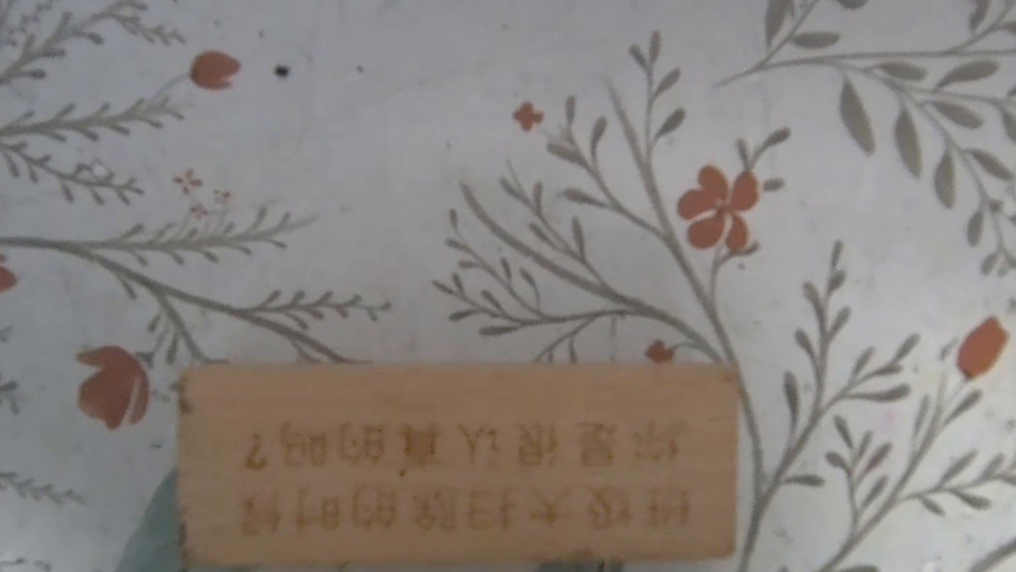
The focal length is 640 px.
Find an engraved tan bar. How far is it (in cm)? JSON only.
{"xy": [418, 465], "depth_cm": 8.5}
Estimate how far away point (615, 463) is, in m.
0.086
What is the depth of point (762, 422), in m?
0.101
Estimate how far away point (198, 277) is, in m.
0.097
